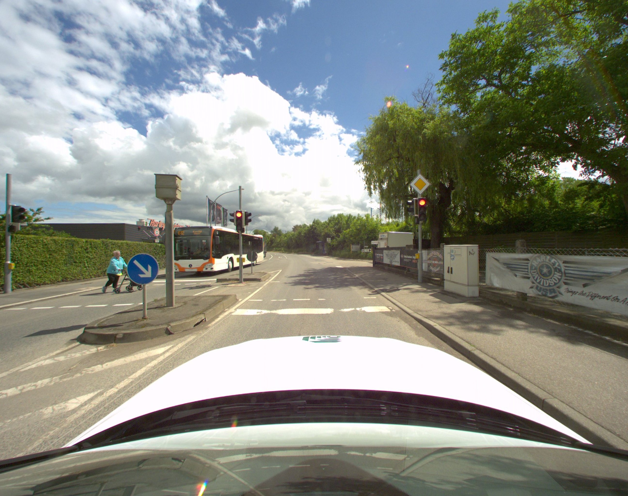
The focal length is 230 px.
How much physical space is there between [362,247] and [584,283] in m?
32.3

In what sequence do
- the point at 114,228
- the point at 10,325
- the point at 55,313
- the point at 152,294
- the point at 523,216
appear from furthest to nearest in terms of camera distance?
the point at 114,228 > the point at 523,216 > the point at 152,294 > the point at 55,313 > the point at 10,325

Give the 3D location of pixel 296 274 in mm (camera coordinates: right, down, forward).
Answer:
(-1278, 1600, 13541)

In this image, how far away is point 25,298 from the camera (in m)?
7.71

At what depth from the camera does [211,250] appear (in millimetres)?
13552

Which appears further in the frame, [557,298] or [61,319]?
[61,319]

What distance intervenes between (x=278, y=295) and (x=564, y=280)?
260 inches

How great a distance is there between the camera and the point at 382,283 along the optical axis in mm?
9027

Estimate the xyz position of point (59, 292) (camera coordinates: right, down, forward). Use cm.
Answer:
(-964, 169, 876)

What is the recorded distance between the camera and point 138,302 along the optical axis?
6920mm

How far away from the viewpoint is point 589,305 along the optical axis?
3702mm

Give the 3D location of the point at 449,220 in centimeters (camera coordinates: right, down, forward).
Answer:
(1124, -219, 2012)

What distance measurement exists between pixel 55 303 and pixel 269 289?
6382 millimetres

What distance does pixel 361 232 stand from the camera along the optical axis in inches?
1420

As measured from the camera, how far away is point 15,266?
847cm

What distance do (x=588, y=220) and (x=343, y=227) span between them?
31811 mm

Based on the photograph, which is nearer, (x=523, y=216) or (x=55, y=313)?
(x=55, y=313)

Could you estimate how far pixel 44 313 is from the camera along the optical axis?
6000 mm

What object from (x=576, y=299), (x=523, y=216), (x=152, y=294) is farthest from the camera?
(x=523, y=216)

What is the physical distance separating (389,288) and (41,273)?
13.9 m

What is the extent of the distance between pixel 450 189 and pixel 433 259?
12.2 metres

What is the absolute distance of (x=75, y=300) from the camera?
7652mm
